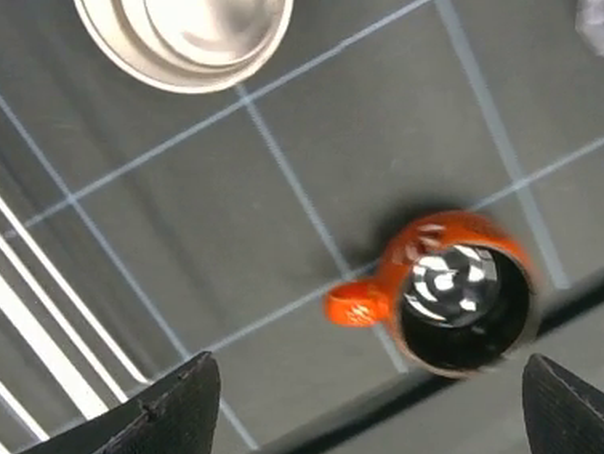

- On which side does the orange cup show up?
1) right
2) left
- 1
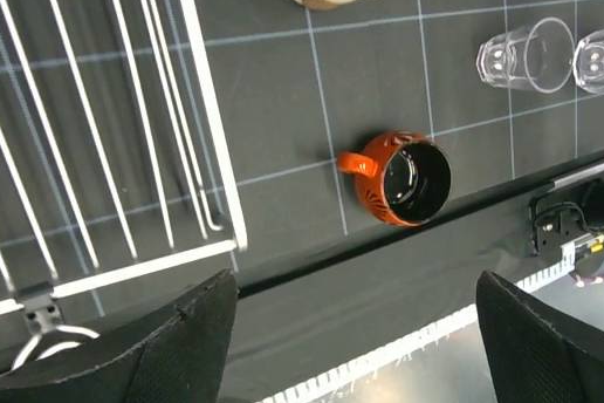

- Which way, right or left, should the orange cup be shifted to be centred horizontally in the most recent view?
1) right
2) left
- 2
